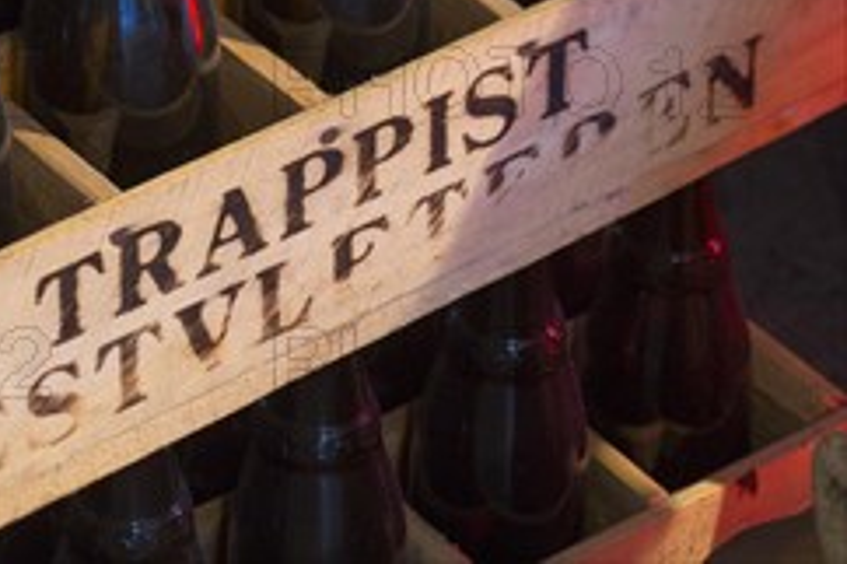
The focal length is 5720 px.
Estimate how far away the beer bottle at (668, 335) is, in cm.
186.7
